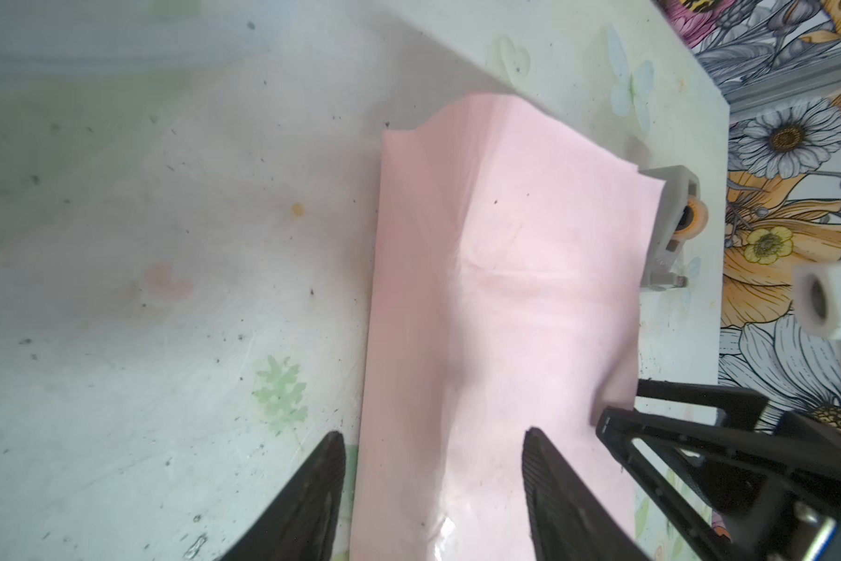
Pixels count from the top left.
Along the approach direction, how far must the gripper still advance to reach the orange core located at <697, 219>? Answer in cm.
22.4 cm

What's the left-right separation from the fingertips to the orange core located at <697, 219>? Answer in cm.
right: 25.3 cm

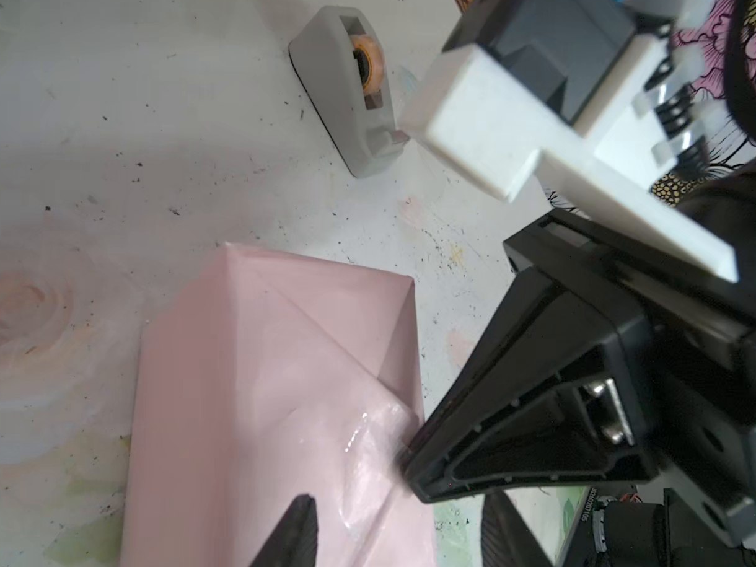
Along the approach direction, how far must the gripper still advance to reach the small grey tape dispenser located at <343, 96>? Answer in cm.
29.5 cm

What's the left-right separation from the fingertips to the small grey tape dispenser located at <343, 96>? Answer in cm.
left: 4.2 cm

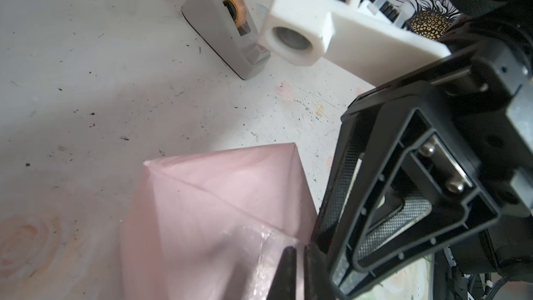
Along the approach direction, how far must the gripper still advance to reach the small grey tape dispenser located at <224, 24>? Answer in cm.
25.4 cm

What's the left-right separation from the fingertips to the small grey tape dispenser located at <224, 24>? Answer in cm.
left: 8.8 cm

